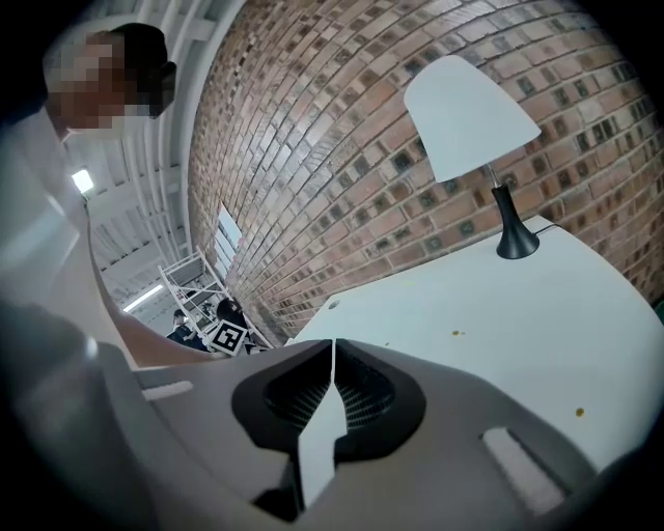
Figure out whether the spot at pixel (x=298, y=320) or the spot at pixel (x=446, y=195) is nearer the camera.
The spot at pixel (x=446, y=195)

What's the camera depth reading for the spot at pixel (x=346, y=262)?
61.6 centimeters

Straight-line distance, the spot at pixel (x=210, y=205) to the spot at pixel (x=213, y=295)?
151.6 centimeters

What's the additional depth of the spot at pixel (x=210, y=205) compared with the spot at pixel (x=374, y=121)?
76.5 centimeters

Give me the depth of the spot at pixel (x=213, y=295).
199.4 centimeters

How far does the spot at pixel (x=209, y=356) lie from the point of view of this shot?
24.4 centimeters

